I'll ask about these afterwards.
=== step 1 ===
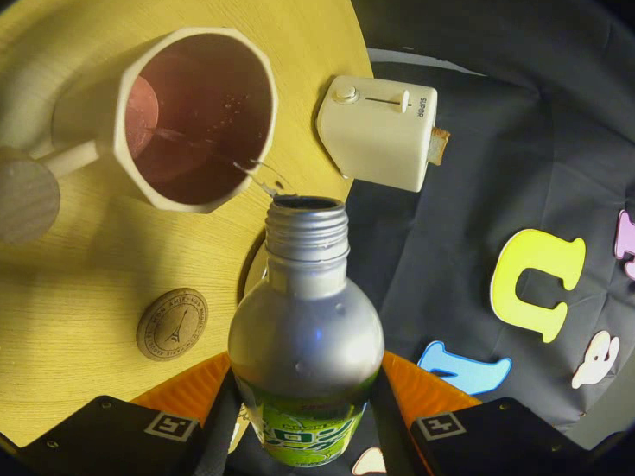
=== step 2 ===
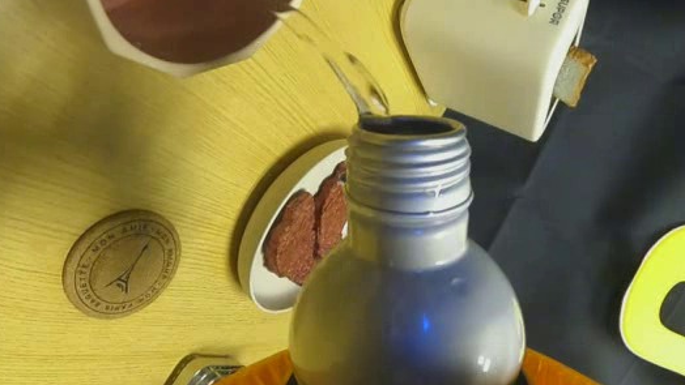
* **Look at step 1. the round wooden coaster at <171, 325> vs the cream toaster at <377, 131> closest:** round wooden coaster
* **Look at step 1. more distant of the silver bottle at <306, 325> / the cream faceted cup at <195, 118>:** cream faceted cup
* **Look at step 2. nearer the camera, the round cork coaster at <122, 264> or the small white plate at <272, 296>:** round cork coaster
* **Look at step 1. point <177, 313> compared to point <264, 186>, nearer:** point <177, 313>
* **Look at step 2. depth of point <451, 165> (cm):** 8.6
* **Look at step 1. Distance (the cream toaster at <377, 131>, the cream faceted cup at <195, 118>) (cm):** 26.2
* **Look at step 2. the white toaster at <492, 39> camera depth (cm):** 32.5
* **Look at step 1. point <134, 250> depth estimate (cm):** 18.0
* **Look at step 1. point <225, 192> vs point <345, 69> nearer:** point <225, 192>
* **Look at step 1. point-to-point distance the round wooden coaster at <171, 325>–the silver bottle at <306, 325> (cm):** 20.5
